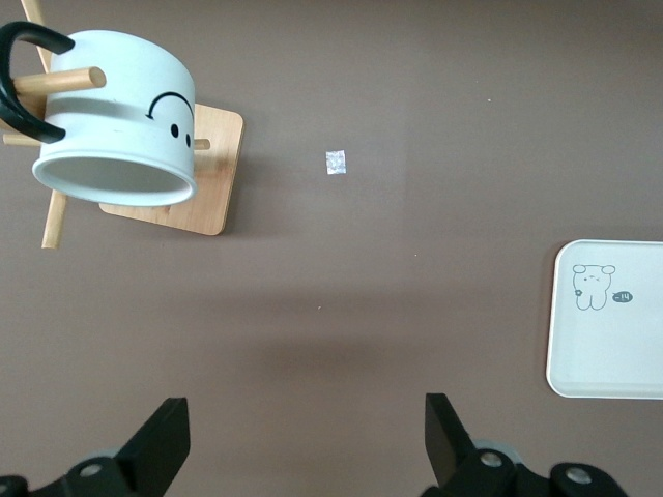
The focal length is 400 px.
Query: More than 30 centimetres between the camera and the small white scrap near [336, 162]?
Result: Yes
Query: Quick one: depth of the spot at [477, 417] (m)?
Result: 0.558 metres
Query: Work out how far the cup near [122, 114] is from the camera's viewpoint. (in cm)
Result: 23.3 centimetres
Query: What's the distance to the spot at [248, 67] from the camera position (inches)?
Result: 20.1 inches
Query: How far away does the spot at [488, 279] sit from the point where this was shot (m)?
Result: 0.541 metres
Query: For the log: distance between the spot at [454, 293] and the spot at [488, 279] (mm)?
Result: 50 millimetres
